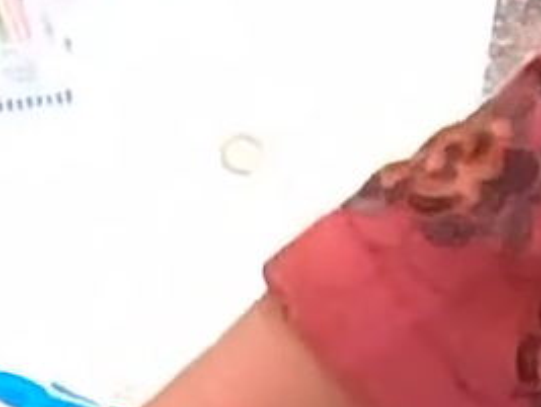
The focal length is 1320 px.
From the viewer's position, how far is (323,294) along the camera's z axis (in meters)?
0.347

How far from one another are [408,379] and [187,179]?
28.7 centimetres

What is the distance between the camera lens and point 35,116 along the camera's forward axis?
58.9cm

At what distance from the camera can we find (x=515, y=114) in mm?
358

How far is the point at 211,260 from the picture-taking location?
64.0 centimetres

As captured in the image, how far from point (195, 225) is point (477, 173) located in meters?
0.297

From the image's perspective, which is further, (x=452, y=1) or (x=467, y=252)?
(x=452, y=1)

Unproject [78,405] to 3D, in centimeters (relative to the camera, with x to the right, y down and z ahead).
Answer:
(-6.9, 7.2, 47.1)

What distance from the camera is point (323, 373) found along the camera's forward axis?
34.8 centimetres

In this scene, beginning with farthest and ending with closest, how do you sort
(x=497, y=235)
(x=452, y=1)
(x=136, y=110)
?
(x=452, y=1) > (x=136, y=110) > (x=497, y=235)

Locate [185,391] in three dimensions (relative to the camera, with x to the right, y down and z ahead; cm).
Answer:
(-2.3, 5.0, 35.3)

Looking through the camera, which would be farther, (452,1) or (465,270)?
(452,1)

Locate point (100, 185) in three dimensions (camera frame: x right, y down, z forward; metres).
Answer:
(-0.079, -0.008, 0.613)

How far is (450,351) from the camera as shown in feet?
1.156

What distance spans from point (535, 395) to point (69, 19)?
0.325 meters

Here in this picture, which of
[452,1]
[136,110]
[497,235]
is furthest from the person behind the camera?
[452,1]

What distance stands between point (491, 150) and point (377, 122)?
1020 millimetres

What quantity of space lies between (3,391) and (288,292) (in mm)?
161

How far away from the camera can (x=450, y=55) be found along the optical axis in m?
1.304

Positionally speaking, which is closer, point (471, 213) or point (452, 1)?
point (471, 213)

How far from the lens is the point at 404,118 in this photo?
4.514 feet

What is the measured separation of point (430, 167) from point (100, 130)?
27.6 centimetres

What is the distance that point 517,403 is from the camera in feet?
1.199
